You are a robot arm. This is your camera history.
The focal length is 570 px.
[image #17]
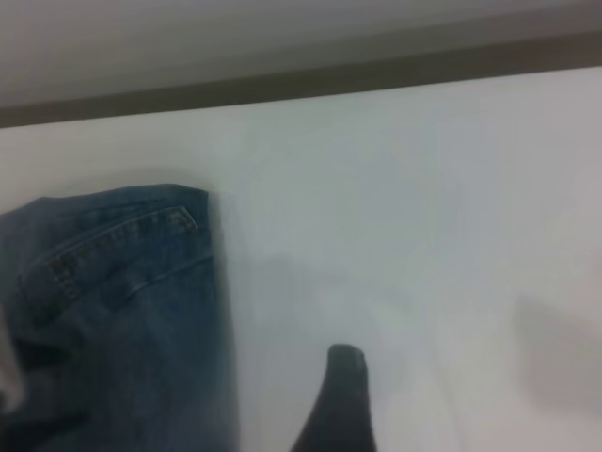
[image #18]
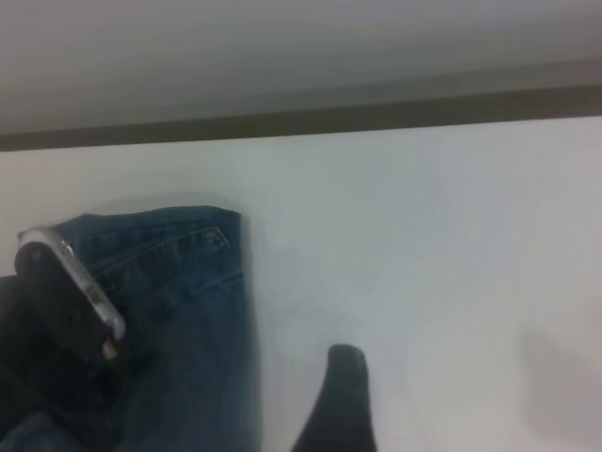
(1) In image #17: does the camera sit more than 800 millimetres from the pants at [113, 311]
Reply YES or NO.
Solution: NO
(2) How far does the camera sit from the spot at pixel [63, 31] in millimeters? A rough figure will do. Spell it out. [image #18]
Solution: five hundred fourteen millimetres
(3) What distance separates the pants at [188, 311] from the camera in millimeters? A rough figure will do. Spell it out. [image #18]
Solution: four hundred ninety-seven millimetres
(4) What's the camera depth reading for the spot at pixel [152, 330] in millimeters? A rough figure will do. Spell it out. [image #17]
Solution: four hundred fifty-four millimetres
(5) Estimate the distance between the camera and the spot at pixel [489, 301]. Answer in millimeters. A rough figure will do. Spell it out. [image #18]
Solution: four hundred thirty-three millimetres
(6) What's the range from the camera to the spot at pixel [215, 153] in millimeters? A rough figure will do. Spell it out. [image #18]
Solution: five hundred fifty-nine millimetres
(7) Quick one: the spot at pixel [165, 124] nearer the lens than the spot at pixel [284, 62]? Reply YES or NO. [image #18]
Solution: NO
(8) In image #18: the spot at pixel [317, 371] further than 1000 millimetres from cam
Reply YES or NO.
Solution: NO
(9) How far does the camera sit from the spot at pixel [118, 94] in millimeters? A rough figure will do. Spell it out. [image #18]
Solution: six hundred twenty-one millimetres
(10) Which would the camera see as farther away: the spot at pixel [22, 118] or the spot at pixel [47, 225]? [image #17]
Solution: the spot at pixel [22, 118]
